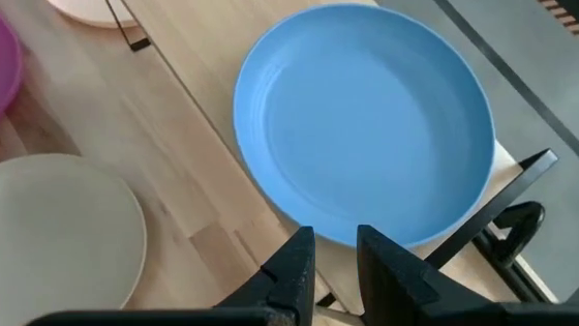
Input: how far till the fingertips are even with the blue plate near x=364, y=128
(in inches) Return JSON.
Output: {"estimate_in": 6.2}
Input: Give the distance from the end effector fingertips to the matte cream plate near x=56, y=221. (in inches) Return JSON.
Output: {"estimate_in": 14.5}
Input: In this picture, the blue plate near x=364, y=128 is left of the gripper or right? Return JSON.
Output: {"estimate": "right"}
